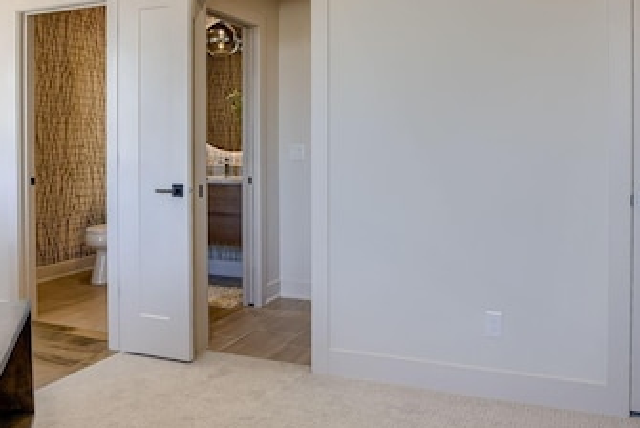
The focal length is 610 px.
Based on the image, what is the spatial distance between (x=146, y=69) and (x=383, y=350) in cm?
199

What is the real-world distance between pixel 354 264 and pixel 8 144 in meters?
2.57

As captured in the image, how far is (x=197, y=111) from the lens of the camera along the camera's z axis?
3.38m

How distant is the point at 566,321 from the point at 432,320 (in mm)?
600

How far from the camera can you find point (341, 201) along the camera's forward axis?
312cm

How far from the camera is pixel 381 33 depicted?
2950 mm

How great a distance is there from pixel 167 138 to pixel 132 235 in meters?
0.60

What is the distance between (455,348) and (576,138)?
112 cm

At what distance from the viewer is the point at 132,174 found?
3451mm

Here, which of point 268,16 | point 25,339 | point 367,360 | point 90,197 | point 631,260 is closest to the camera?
point 25,339

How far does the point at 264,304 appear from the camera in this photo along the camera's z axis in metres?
4.58

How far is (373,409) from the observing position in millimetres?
2756

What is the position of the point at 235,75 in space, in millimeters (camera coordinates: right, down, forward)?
(-800, -1320, 5668)

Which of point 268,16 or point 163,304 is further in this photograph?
point 268,16

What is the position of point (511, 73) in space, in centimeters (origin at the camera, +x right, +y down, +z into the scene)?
(87, -64, 274)

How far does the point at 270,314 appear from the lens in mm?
4347

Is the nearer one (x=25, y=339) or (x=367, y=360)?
(x=25, y=339)

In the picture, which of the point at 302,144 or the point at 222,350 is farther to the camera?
the point at 302,144

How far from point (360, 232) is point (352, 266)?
18 cm

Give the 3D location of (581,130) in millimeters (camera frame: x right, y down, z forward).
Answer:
(1147, -369, 2655)

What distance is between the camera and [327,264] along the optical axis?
3168mm

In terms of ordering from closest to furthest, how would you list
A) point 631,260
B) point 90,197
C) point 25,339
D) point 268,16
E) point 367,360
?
point 25,339
point 631,260
point 367,360
point 268,16
point 90,197

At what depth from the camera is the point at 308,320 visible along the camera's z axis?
13.8 feet
